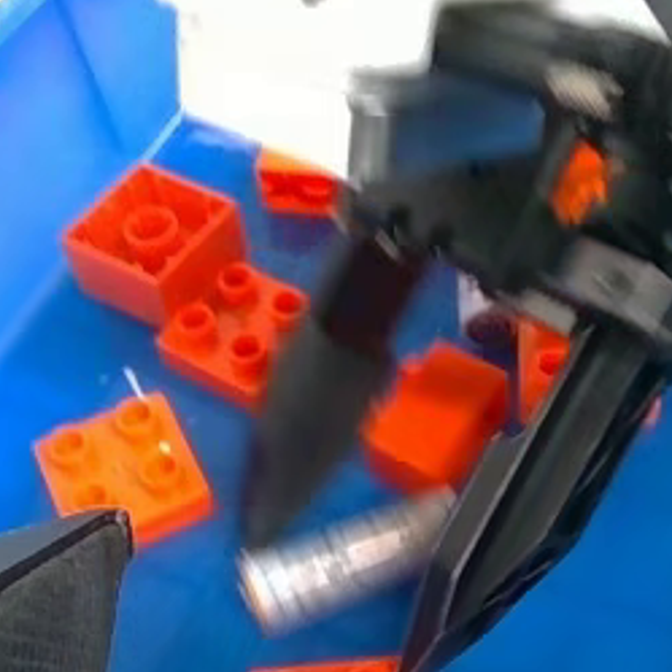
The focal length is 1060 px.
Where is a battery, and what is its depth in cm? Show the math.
Location: (341, 557)
Opposite edges: (340, 525), (364, 597)
Apparent size = √((364 - 340)² + (597 - 525)²) = 76 px
True size ≈ 1.6 cm
Depth = focal length · true size / apparent size = 1060 · 1.6 / 76 = 22.3 cm
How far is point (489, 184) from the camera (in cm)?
17.1
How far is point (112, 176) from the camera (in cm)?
28.4
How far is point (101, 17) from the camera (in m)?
0.264
